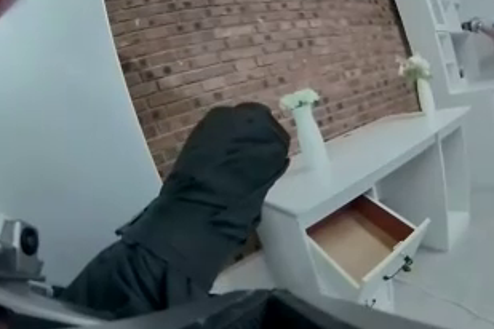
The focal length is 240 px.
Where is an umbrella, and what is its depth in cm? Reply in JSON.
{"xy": [195, 205], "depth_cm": 12.9}
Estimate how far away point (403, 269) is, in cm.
58.5
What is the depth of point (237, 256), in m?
1.163
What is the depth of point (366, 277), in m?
0.521
